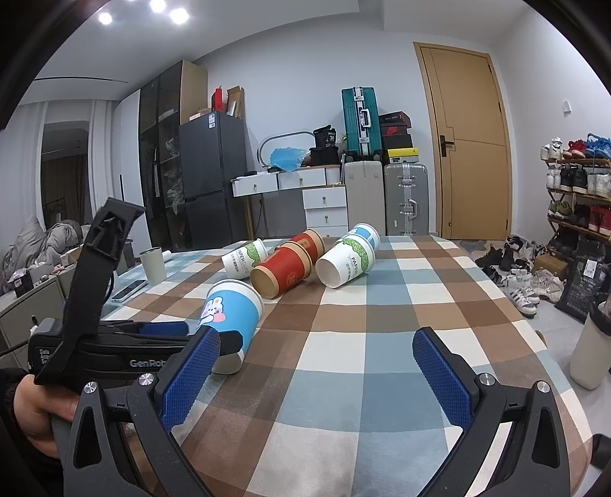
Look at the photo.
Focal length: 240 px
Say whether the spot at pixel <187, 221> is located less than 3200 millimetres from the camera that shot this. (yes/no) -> yes
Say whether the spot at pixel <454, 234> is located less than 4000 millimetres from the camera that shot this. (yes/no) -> yes
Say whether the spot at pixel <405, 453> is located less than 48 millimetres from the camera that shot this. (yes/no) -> no
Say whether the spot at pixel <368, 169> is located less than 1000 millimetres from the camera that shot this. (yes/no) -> no
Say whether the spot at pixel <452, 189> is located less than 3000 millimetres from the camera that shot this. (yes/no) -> yes
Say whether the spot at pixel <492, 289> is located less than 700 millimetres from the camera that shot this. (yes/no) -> yes
